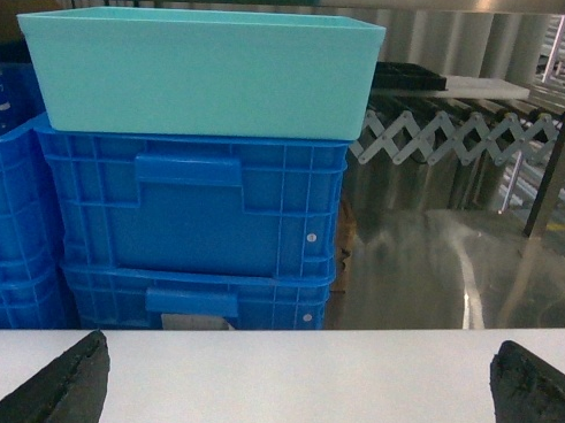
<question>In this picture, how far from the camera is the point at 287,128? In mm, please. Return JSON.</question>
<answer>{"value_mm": 441}</answer>
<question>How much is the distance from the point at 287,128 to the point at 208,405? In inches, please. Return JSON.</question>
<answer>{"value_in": 10.5}</answer>
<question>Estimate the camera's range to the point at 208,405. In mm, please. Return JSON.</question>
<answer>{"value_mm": 400}</answer>
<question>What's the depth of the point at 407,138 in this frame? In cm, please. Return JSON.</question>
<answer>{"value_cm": 116.0}</answer>
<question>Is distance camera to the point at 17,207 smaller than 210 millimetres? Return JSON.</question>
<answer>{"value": false}</answer>
